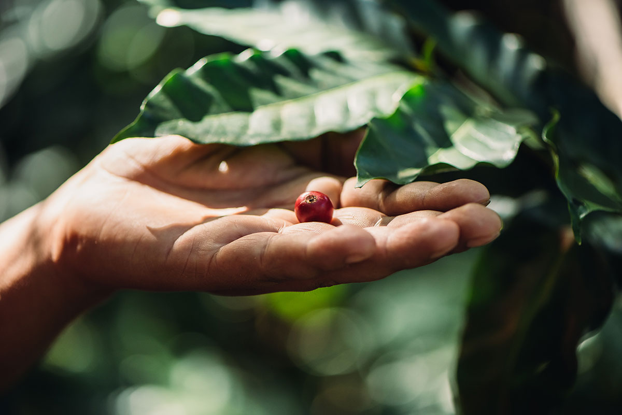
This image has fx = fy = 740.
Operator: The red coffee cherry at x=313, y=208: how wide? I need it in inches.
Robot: 0.5 inches.
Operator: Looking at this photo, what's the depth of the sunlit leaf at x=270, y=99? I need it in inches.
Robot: 11.1 inches.
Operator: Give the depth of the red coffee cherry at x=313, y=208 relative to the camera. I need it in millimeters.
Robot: 266 millimeters.
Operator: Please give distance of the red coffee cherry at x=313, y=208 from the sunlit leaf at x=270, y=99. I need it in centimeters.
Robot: 4.7 centimeters.
